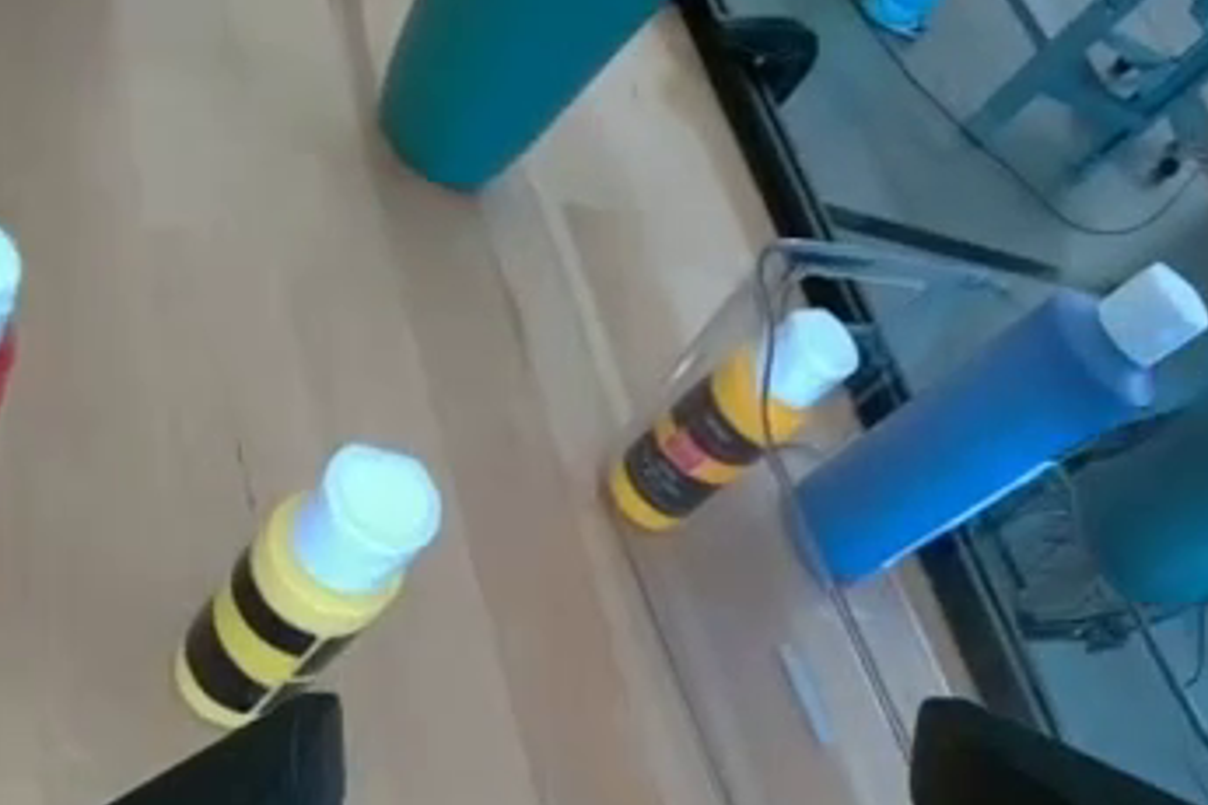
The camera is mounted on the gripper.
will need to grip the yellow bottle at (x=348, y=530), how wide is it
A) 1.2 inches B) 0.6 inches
A

